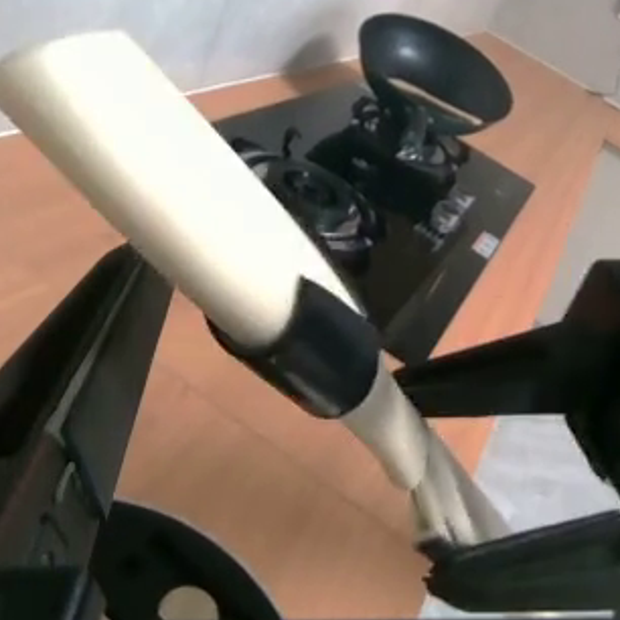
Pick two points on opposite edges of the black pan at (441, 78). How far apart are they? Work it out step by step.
Actual size ≈ 28.5 cm
Edges: (358, 34), (507, 113)
Apparent size = √((507 - 358)² + (113 - 34)²) = 169 px
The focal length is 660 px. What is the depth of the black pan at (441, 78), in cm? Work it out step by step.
Distance = focal length · actual size / apparent size = 660 · 28.5 / 169 = 111.3 cm
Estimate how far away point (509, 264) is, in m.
0.987
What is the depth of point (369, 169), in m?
0.975
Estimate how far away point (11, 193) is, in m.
0.659
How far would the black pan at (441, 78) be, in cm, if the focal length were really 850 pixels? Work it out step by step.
Distance = focal length · actual size / apparent size = 850 · 28.5 / 169 = 143.3 cm
